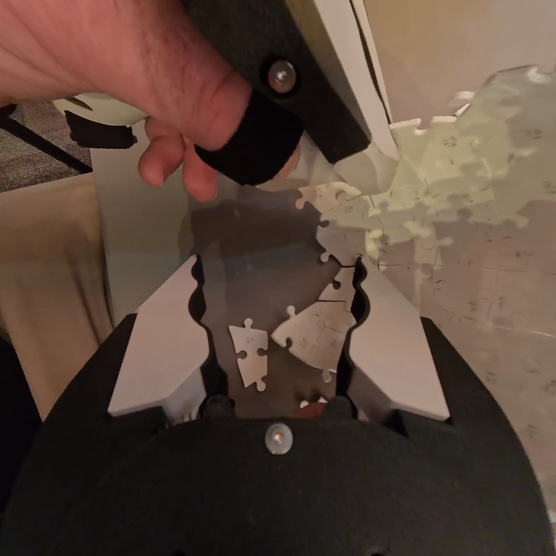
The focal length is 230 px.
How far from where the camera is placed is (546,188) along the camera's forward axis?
3.23 inches

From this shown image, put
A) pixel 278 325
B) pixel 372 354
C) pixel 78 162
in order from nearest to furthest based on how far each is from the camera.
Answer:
pixel 372 354
pixel 278 325
pixel 78 162

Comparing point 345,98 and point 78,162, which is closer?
point 345,98

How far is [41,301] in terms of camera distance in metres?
0.17

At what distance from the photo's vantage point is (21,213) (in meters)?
0.18

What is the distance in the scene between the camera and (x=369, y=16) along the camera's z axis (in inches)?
6.49

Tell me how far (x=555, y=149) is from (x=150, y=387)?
0.14 m

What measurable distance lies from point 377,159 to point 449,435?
8.2cm

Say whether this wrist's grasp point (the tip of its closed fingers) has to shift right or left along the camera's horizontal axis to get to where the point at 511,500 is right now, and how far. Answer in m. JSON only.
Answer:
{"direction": "right", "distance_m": 0.044}

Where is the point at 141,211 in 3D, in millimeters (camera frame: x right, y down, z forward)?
(-99, -48, 169)

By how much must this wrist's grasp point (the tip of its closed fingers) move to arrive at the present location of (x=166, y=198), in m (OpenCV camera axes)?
(-0.081, -0.042, 0.016)

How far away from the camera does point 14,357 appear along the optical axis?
16.8cm

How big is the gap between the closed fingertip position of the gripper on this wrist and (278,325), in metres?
0.05

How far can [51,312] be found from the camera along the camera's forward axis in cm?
17.3

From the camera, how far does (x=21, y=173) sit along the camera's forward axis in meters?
0.96

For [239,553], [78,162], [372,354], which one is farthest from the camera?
[78,162]

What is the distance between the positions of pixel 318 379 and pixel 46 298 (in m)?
0.20

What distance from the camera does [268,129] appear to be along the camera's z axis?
0.07 meters

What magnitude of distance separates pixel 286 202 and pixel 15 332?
21.7 cm

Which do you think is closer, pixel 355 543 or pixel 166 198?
pixel 355 543

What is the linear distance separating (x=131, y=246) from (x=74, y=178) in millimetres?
86

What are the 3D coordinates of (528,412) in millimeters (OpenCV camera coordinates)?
(89, 48, 83)

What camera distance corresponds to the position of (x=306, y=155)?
0.09 metres

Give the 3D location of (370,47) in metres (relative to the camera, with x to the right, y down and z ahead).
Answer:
(0.034, -0.084, 0.085)

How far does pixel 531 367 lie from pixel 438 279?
49 millimetres

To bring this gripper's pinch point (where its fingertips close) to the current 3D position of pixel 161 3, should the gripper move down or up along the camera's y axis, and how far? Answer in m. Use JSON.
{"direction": "up", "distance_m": 0.040}

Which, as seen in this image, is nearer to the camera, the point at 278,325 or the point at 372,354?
the point at 372,354
